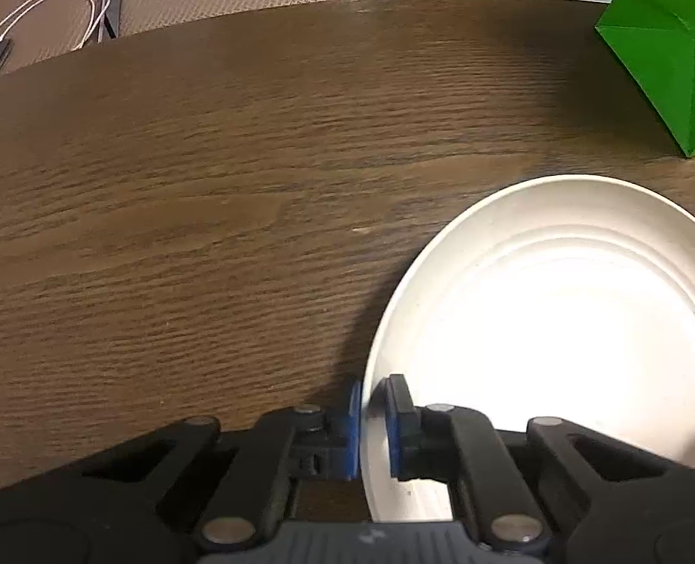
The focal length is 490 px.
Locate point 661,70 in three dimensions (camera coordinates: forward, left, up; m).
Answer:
(0.217, -0.176, 0.118)

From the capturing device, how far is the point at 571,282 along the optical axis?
7.37 inches

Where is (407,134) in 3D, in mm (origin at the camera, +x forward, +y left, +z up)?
(217, -27, 67)

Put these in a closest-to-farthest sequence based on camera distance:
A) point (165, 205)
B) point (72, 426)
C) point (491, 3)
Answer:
point (72, 426) < point (165, 205) < point (491, 3)

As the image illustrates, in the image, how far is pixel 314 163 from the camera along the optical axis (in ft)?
0.689

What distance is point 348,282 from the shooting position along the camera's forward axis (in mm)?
194

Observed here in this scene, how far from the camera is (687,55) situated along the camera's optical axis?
0.194 meters

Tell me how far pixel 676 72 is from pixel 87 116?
0.313 meters

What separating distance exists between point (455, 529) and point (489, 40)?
25.3cm

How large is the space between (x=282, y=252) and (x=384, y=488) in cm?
10.0

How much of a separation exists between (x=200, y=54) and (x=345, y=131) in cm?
9.1

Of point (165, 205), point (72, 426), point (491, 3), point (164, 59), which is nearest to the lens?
point (72, 426)

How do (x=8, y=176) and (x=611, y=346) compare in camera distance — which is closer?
(x=611, y=346)

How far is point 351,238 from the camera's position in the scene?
20.0 centimetres

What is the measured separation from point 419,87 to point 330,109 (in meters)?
0.046

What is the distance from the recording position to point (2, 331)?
0.590ft

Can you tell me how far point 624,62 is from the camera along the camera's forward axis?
0.793ft

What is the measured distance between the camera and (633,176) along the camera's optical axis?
21.8 centimetres

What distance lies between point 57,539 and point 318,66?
0.743 feet

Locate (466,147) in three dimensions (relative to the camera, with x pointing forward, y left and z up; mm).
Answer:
(217, -55, 62)

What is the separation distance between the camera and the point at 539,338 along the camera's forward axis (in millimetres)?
182

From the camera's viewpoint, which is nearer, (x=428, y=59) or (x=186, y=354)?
(x=186, y=354)

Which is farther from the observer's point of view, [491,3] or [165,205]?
[491,3]
